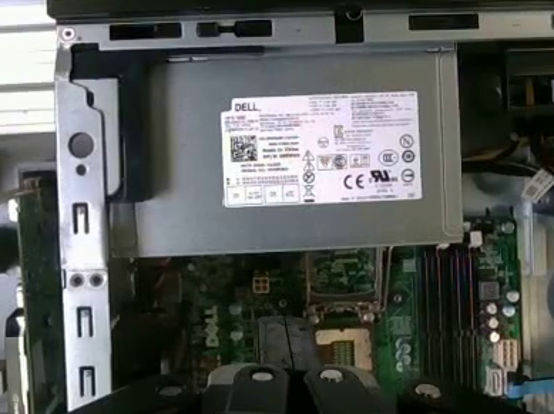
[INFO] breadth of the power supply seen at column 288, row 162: 8 centimetres.
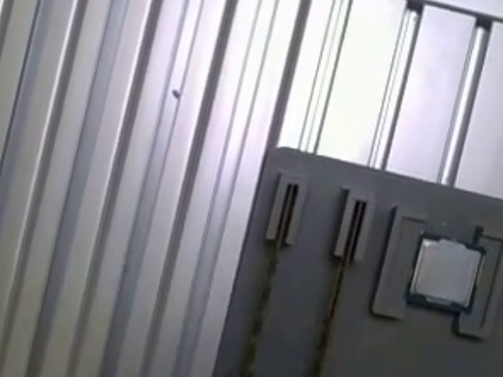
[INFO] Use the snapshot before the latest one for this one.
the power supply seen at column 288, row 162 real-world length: 12 centimetres.
